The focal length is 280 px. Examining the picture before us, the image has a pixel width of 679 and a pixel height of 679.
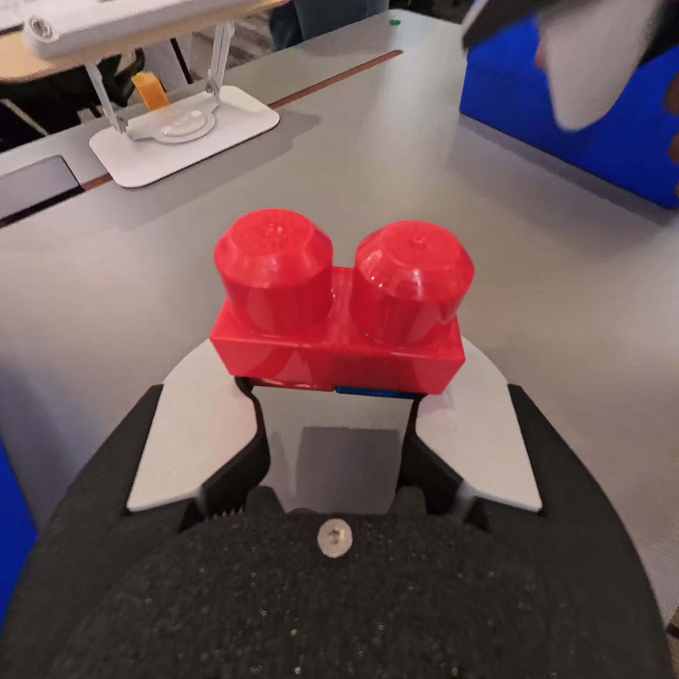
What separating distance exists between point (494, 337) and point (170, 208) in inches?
13.80

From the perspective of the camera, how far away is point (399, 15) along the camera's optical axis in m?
0.570

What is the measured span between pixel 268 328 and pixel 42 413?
25.1cm

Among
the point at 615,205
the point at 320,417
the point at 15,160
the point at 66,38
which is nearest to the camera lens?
the point at 320,417

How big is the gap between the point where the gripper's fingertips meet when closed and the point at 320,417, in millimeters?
83

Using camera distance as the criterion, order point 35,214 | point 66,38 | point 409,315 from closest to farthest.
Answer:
point 409,315, point 66,38, point 35,214

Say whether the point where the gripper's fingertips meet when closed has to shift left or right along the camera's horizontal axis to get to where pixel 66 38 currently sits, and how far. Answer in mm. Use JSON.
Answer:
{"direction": "left", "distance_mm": 206}

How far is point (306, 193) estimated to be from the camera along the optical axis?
315mm

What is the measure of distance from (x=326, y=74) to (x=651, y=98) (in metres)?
0.422

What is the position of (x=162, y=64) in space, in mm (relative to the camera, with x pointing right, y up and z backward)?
(-992, 1544, -1599)

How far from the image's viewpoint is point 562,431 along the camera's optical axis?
0.183 m

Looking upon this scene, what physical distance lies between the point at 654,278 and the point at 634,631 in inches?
11.94

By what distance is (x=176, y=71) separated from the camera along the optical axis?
1.617 metres

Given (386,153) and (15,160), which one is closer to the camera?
(386,153)

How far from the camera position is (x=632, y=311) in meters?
0.221

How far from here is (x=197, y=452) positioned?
68 mm

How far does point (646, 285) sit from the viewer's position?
23.2cm

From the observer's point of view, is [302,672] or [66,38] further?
[66,38]

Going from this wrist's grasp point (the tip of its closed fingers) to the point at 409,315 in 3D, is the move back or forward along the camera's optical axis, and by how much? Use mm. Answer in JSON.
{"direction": "back", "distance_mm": 82}

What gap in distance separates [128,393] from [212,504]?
0.198m

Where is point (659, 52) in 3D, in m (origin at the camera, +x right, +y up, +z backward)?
(0.119, 0.107, -0.106)

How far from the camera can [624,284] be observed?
233 millimetres

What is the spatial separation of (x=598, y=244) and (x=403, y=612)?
13.15 inches

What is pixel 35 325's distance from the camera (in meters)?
0.248

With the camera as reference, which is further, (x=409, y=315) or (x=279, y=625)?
(x=409, y=315)

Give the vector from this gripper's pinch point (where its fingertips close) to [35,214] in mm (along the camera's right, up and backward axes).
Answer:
(-344, 133, -181)

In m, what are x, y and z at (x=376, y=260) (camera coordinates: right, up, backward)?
(0.008, 0.017, -0.060)
